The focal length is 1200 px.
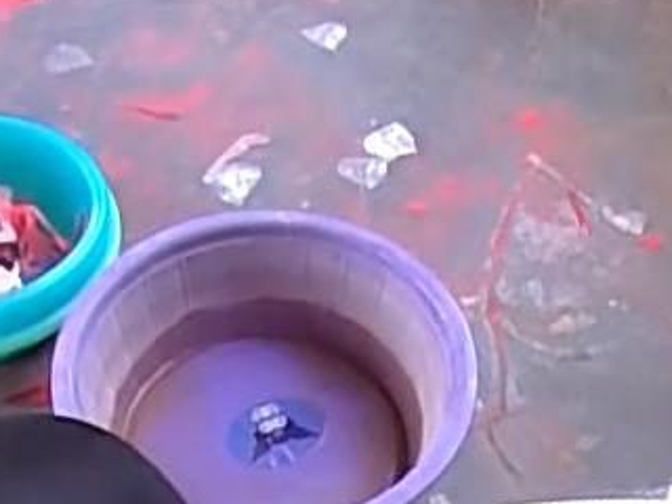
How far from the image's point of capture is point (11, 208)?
3.370ft

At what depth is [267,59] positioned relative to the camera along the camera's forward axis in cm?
125.7

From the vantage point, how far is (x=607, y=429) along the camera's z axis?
0.977 m

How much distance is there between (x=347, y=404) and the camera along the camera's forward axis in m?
0.969

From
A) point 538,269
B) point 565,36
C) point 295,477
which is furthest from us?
point 565,36

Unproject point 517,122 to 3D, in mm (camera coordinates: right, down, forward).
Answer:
(183, -130, 1209)

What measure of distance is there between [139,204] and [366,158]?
8.75 inches

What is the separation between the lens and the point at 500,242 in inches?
43.37

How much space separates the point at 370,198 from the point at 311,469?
305 mm

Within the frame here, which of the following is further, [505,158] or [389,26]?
[389,26]

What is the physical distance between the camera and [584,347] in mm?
1031

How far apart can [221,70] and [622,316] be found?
48.5 cm

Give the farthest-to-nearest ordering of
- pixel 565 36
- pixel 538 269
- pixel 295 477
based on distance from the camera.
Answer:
pixel 565 36 > pixel 538 269 > pixel 295 477

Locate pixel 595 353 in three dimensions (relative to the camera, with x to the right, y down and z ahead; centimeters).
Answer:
(22.0, 8.6, 103.0)

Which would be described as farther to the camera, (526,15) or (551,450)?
(526,15)

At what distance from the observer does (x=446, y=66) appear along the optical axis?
1256 millimetres

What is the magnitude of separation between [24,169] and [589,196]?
51.8 cm

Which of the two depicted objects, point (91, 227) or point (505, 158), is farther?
point (505, 158)

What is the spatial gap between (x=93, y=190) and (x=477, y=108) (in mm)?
411

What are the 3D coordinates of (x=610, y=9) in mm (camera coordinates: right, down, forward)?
(307, -272, 1337)

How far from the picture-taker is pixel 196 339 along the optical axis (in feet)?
3.199

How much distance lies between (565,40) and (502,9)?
7.9cm

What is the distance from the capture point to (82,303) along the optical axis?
91.7cm
